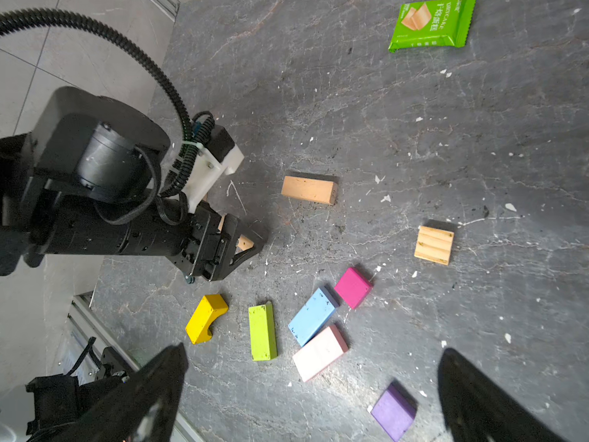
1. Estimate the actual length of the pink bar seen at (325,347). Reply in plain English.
Approximately 2.5 inches.
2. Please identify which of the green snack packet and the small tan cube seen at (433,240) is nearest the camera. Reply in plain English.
The small tan cube, by the look of it.
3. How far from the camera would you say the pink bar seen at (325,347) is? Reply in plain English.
That's 11.0 inches.
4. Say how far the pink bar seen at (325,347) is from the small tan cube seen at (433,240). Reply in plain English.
It's about 6.1 inches.
